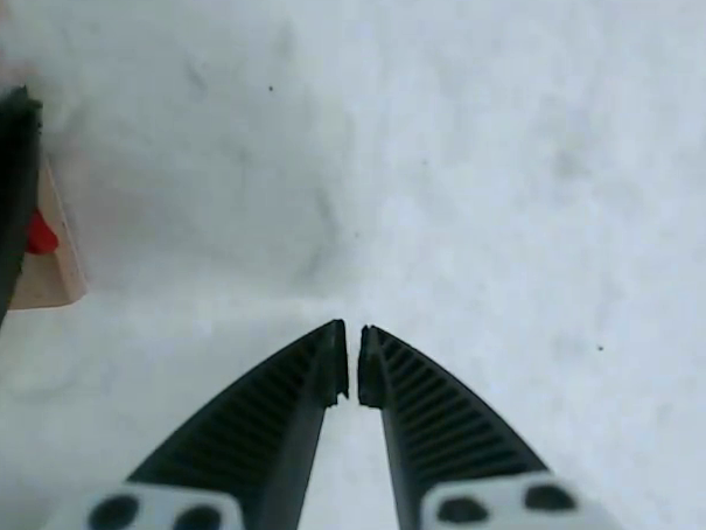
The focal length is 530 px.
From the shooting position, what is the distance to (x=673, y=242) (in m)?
0.133

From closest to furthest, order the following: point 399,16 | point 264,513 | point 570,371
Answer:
1. point 264,513
2. point 399,16
3. point 570,371

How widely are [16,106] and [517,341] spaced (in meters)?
0.136

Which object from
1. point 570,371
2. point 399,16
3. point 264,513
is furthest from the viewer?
point 570,371

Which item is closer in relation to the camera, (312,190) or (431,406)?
(431,406)

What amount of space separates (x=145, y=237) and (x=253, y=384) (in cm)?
5.6

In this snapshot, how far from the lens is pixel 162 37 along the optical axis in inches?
4.68

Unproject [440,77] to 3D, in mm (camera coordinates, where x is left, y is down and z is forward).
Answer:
(-20, -42, 119)

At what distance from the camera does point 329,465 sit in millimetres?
169

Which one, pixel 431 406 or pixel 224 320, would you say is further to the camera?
pixel 224 320

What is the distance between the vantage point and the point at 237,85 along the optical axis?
4.79 inches

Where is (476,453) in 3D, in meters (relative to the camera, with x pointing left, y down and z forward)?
(-0.020, 0.031, 0.088)

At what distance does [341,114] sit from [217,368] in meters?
0.080

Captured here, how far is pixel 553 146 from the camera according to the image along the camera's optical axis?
4.90 inches

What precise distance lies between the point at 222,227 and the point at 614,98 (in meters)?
0.098

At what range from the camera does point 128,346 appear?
0.498 ft

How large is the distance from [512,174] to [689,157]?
4.1 centimetres

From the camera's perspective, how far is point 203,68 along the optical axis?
0.121m

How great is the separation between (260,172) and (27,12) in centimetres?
6.3

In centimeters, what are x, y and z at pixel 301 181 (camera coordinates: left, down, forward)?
(1.3, -2.1, 13.0)

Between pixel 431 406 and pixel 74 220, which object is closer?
pixel 431 406

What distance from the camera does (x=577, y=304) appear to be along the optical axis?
141mm

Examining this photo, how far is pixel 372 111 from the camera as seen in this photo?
0.402 feet
